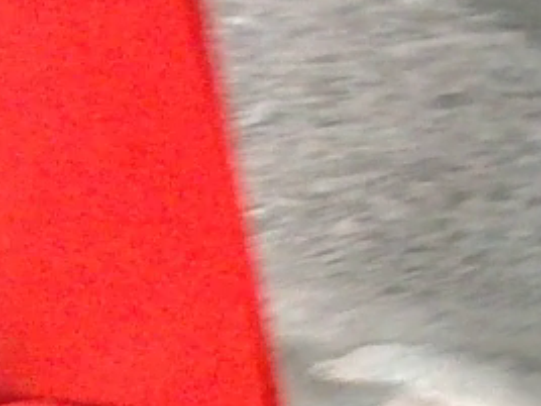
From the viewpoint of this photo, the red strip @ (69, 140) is 14.1cm away.
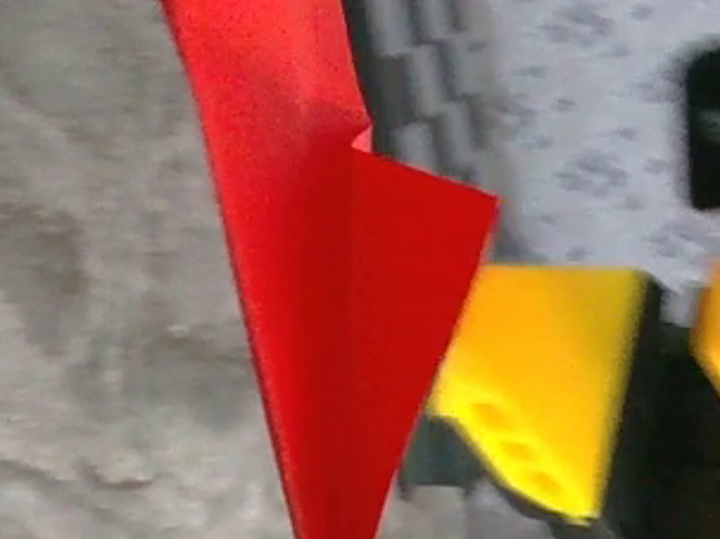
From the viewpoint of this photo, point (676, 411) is 21.9cm away.
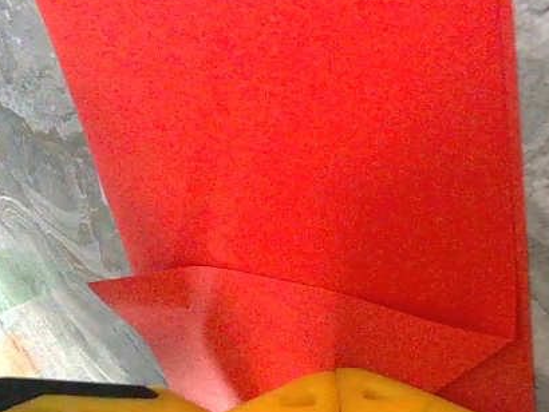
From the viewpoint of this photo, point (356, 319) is 8.4cm away.
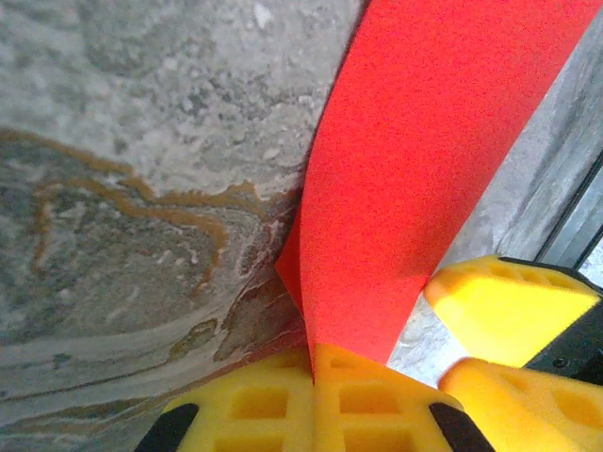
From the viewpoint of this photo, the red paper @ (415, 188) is 9.8cm away.
